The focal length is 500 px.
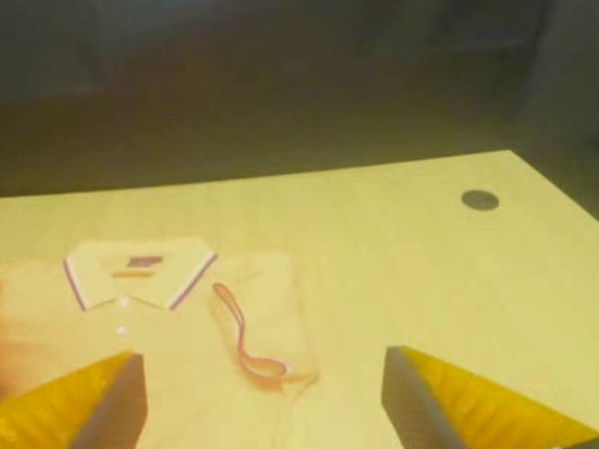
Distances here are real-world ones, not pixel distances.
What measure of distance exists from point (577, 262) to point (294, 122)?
0.426m

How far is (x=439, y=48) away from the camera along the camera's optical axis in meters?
0.607

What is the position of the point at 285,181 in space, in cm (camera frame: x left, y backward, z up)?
(1.9, -68.6, 6.9)

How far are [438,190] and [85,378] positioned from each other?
0.596 m

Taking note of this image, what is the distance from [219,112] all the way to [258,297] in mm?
300

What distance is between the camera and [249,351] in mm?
398

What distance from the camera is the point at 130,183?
26.07 inches

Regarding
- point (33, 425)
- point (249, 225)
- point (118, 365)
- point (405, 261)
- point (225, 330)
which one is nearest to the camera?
point (33, 425)

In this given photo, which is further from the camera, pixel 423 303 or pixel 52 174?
pixel 52 174

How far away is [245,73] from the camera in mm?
585

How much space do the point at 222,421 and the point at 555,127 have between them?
67.4 cm

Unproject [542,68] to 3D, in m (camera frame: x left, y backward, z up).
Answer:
(-0.384, -0.642, 0.257)

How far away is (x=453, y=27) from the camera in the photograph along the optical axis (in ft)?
1.931

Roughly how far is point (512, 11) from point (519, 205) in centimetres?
31.6

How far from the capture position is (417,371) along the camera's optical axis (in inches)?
5.46

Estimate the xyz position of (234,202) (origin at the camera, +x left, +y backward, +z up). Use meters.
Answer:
(0.086, -0.639, 0.032)

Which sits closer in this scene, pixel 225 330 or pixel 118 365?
pixel 118 365

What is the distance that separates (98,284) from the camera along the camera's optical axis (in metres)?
0.484

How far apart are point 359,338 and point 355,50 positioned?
40.6 cm

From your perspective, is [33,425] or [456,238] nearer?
[33,425]

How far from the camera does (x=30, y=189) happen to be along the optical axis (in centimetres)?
63.9

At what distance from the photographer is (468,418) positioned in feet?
0.360

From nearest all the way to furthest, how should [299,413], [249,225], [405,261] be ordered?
[299,413] → [405,261] → [249,225]
